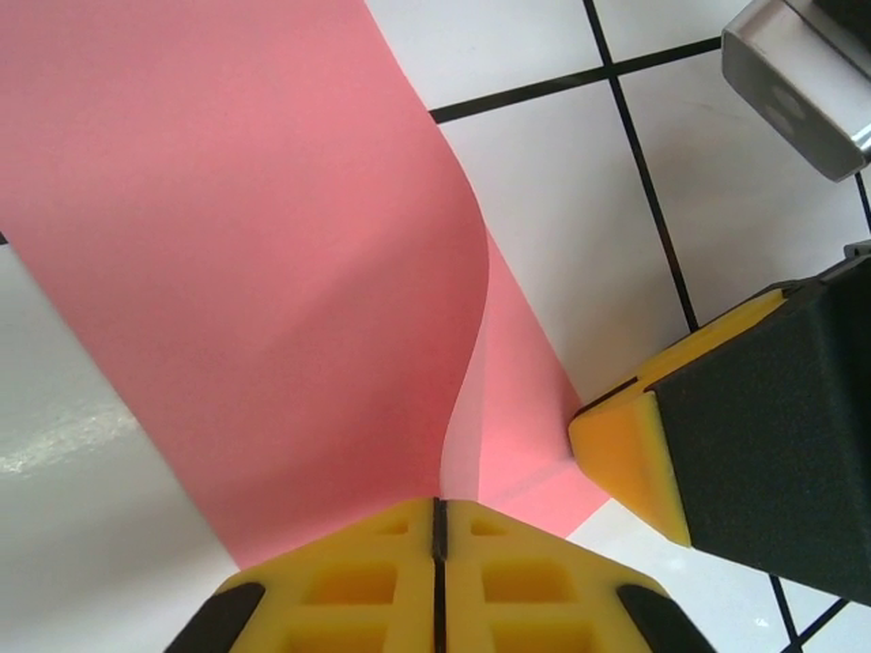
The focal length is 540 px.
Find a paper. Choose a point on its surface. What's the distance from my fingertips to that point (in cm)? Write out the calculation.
Where the fingertips would meet: pixel (441, 525), depth ~ 9.4 cm
Paper: pixel (237, 200), depth ~ 12.2 cm
Forward = object depth - fingertip depth = 12.2 - 9.4 = 2.8 cm
Right of the fingertips ~ -4.6 cm
Down from the fingertips ~ -6.4 cm
Distance = sqrt(forward**2 + right**2 + down**2) = sqrt(2.8**2 + (-4.6)**2 + (-6.4)**2) = 8.4 cm
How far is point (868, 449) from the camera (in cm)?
9.6
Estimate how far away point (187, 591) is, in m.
0.116
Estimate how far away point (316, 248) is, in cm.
12.8
